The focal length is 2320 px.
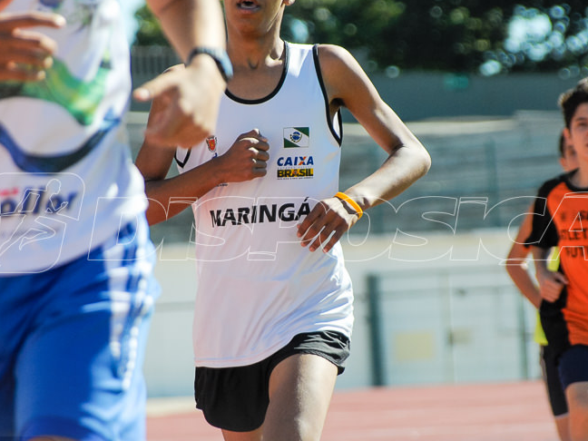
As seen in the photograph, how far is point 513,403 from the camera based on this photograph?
33.6m

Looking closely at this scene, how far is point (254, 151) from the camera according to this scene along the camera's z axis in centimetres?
796

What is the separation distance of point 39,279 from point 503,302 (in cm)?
3722

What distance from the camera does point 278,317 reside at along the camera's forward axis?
7912mm

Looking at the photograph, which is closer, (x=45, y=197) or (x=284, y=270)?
(x=45, y=197)

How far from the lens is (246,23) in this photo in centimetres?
842

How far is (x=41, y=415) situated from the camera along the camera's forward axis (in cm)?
475

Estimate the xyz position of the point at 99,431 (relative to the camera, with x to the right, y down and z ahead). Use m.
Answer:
(-0.40, 0.44, 4.82)

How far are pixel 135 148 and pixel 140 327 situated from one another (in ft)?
134

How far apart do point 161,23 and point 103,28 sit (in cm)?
53

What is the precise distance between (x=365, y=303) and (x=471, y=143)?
9.57 m

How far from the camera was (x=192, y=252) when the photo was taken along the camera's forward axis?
4166 centimetres

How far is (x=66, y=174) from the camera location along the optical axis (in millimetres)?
5029

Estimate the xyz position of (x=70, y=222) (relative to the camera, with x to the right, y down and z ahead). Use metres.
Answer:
(-0.48, 0.00, 5.02)

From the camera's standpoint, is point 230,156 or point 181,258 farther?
point 181,258

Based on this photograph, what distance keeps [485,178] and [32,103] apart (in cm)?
4413

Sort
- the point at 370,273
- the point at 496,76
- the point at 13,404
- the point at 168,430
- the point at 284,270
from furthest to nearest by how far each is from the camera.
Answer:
the point at 496,76 > the point at 370,273 > the point at 168,430 > the point at 284,270 > the point at 13,404

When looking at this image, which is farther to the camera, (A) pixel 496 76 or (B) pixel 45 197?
(A) pixel 496 76

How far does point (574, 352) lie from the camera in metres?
11.1

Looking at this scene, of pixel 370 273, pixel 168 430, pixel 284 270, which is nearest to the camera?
pixel 284 270

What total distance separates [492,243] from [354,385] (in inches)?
146

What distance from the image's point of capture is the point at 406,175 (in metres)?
8.24

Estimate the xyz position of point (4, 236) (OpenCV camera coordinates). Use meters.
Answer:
(-0.62, 0.03, 4.97)
